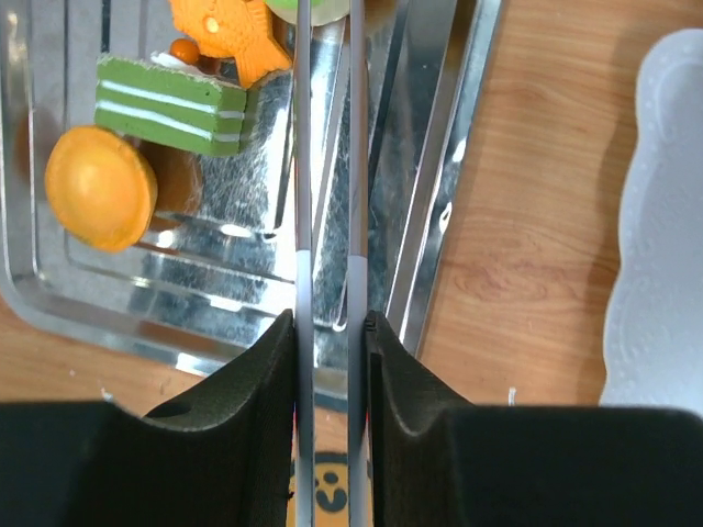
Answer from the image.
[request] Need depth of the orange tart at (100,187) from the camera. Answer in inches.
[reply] 9
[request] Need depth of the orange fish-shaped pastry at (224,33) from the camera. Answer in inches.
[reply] 9
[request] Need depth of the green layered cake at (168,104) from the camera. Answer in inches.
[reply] 9
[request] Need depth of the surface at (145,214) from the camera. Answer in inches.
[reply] 9
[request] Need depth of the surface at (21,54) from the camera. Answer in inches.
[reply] 10
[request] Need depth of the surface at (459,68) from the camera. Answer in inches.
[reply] 8
